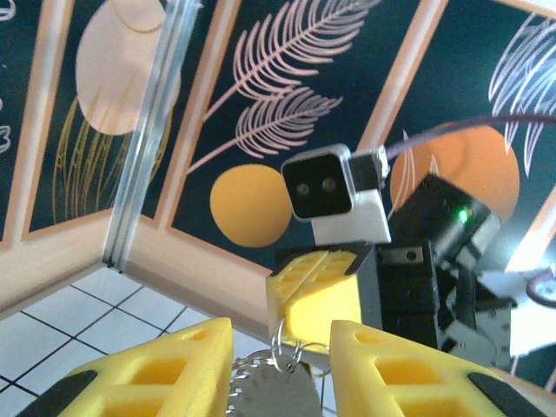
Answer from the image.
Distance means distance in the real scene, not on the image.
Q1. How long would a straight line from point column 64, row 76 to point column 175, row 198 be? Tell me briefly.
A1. Looks like 0.32 meters.

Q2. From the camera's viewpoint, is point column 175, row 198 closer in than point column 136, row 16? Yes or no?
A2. no

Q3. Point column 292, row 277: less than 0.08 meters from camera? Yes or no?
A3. no

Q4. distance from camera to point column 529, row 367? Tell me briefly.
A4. Somewhere near 0.68 meters.

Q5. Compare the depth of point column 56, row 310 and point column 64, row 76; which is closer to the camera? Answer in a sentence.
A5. Point column 64, row 76 is the nearer one.

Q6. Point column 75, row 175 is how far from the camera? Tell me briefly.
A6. Estimated at 0.58 meters.

